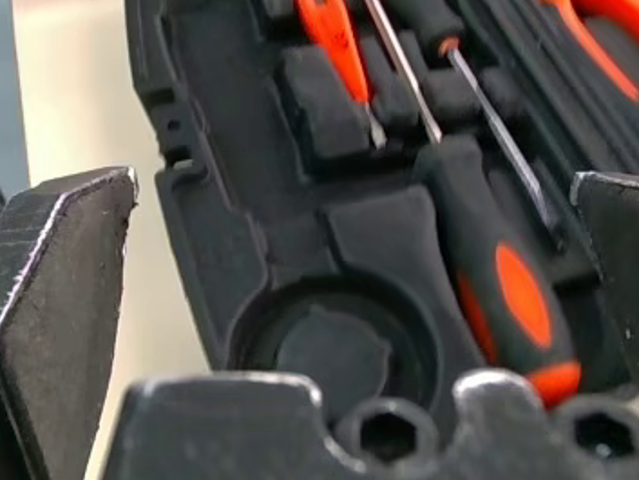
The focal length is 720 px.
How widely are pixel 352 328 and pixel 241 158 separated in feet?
0.264

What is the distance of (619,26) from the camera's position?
0.931ft

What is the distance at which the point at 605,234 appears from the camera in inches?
3.77

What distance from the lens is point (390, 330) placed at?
21.4 cm

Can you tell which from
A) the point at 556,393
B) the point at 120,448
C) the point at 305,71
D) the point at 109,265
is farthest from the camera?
the point at 305,71

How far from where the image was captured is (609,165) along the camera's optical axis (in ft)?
0.780

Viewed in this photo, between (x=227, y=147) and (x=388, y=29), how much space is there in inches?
3.14

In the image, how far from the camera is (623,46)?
0.910ft

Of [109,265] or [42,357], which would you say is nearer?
[42,357]

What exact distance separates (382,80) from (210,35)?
79 millimetres

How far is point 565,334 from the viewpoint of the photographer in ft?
0.690

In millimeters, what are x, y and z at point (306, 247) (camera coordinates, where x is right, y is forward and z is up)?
(-4, 228, -2)

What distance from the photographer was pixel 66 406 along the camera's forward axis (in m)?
0.073

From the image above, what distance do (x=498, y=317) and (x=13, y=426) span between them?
167mm

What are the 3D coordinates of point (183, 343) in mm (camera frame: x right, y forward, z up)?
(-42, 227, -32)

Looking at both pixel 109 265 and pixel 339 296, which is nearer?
pixel 109 265

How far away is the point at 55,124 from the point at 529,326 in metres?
0.186

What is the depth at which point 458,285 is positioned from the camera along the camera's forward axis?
220mm

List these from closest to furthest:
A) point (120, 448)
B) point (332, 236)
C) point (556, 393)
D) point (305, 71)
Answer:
point (120, 448) < point (556, 393) < point (332, 236) < point (305, 71)

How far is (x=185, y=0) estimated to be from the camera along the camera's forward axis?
298 millimetres

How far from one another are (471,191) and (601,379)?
0.068 m

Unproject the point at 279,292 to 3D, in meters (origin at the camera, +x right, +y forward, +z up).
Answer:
(-0.012, 0.217, -0.015)

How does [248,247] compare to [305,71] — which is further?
[305,71]
